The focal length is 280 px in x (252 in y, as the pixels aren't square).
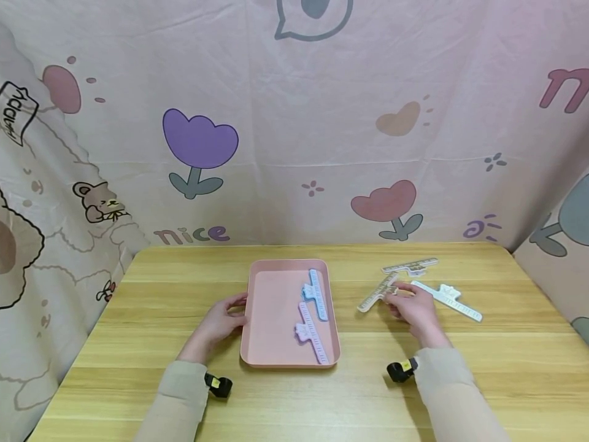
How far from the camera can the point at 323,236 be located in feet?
2.568

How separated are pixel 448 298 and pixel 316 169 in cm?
42.8

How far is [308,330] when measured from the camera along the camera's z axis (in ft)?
1.914

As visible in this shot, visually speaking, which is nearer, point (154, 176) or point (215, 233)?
point (154, 176)

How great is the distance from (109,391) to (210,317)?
242 millimetres

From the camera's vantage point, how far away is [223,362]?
54.3cm

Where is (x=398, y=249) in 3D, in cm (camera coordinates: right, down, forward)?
(28.1, 8.7, 79.5)

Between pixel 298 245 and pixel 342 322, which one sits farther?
pixel 298 245

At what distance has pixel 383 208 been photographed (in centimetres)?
70.6

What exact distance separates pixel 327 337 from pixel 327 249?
27.3cm

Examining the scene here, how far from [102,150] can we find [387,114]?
0.542m

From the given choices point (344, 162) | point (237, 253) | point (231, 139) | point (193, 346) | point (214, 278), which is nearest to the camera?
point (193, 346)

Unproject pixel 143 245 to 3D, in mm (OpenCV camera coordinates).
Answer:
(-423, 77, 768)

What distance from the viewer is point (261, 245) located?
0.794m

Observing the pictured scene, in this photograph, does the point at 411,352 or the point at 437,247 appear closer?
the point at 411,352

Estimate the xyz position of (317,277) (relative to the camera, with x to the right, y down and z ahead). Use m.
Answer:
(0.055, 0.152, 0.698)

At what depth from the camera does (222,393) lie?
1.525 feet

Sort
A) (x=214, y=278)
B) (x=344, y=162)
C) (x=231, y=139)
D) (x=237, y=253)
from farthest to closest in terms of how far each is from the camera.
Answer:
(x=237, y=253) > (x=214, y=278) > (x=344, y=162) > (x=231, y=139)

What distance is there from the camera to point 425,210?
727 mm

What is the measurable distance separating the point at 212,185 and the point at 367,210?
1.222 feet

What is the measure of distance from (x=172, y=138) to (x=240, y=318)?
1.343 feet

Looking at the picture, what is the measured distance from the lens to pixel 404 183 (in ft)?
2.142

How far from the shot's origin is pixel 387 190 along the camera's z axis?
0.664 metres
